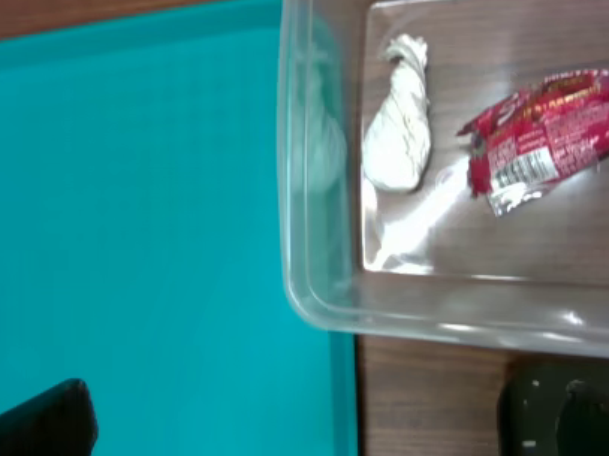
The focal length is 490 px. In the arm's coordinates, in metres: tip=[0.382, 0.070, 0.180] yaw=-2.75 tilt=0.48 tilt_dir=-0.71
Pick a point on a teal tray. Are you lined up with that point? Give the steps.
Teal tray: pixel (106, 141)
Going straight down, the gripper lands at: (381, 320)
Error right in the image ≈ -0.197 m
Error up in the image ≈ 0.093 m
Image right, in the arm's axes = (cos(yaw), sin(yaw)) = (cos(-2.75), sin(-2.75)) = (-0.924, -0.382)
Image up, in the arm's axes = (-sin(yaw), cos(yaw)) = (0.382, -0.924)
Move = error right × image right + error up × image up = -0.197 × (-0.924, -0.382) + 0.093 × (0.382, -0.924) = (0.218, -0.011) m
Goal = tip + move = (0.382, 0.070) + (0.218, -0.011) = (0.600, 0.059) m
Distance to move = √(0.218² + (-0.011)²) = 0.218 m
Lined up (within 0.02 m)? 0.218 ≥ 0.02, so no
